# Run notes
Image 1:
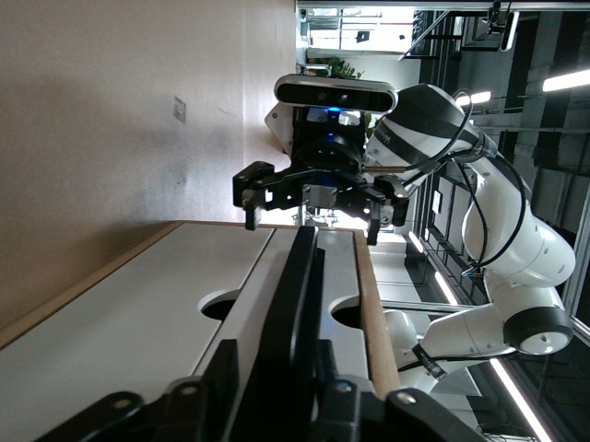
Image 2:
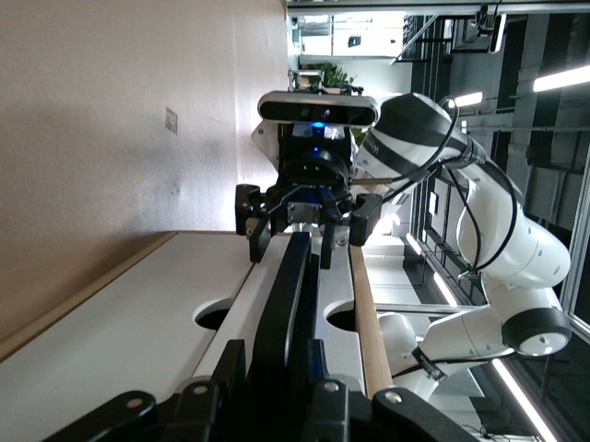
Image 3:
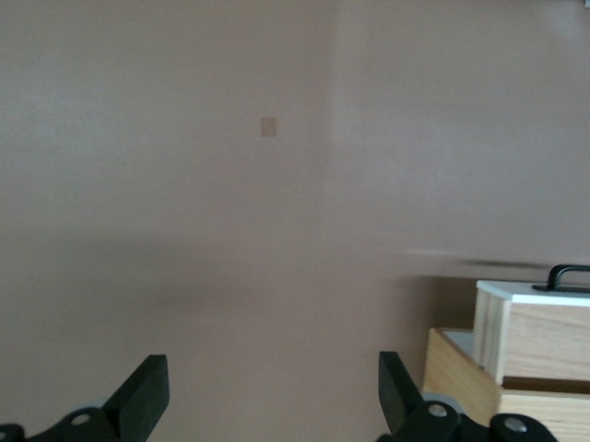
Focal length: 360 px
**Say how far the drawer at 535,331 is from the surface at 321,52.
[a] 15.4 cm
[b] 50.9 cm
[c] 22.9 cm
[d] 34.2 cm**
b

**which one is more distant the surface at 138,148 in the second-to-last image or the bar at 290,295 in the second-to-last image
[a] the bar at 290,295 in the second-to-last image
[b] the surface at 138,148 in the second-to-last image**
b

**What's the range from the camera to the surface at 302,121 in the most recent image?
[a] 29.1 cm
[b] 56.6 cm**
b

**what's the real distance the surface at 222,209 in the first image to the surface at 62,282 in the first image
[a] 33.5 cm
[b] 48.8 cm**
a

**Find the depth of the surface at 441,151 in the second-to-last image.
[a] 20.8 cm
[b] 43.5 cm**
b

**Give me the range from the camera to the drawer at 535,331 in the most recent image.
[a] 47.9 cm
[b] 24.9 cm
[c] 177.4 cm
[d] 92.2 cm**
a

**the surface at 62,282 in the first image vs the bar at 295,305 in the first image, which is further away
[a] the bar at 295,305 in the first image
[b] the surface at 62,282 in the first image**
b

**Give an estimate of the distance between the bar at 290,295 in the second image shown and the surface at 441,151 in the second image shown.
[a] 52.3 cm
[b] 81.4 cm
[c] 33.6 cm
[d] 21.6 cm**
c

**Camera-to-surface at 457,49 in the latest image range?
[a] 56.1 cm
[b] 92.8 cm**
a

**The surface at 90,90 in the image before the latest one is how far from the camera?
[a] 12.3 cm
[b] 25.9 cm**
b

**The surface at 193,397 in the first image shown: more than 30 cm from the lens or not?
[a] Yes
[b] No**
b

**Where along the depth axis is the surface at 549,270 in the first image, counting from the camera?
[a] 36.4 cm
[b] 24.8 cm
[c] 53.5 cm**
c

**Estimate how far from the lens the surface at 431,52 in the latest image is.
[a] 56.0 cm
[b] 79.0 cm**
a

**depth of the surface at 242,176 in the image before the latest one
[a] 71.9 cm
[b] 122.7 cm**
a

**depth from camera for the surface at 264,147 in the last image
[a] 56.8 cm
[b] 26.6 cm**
a

